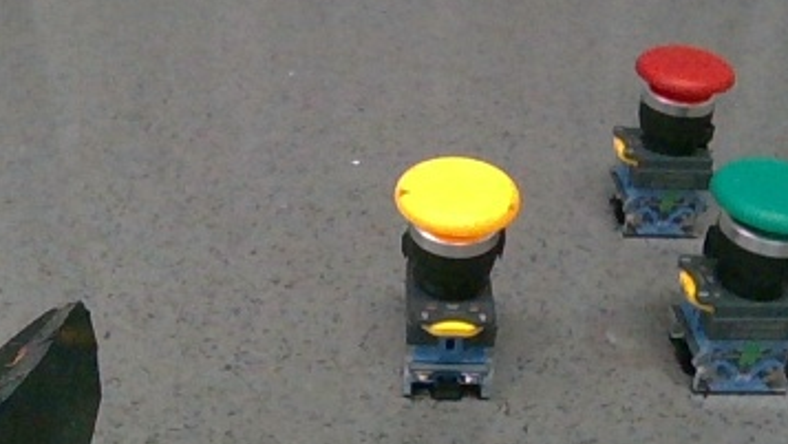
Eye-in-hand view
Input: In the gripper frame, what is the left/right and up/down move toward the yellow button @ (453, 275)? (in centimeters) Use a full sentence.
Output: The in-plane displacement from the gripper axis to the yellow button @ (453, 275) amounts to 2.2 centimeters to the right and 10.5 centimeters down.
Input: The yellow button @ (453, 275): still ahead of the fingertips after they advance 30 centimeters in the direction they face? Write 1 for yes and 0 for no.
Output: 0
